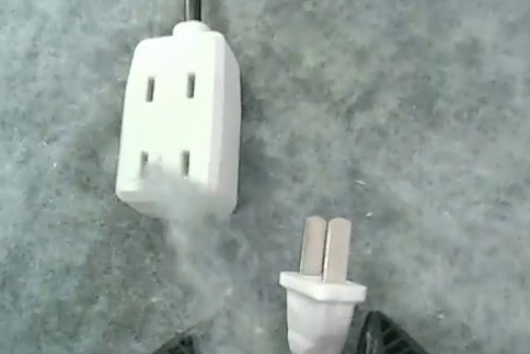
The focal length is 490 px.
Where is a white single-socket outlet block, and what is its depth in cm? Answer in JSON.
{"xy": [181, 127], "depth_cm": 13.2}
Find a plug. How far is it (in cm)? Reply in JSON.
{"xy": [322, 298], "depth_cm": 11.0}
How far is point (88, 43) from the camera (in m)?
0.17
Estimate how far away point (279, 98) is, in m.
0.15
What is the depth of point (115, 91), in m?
0.16
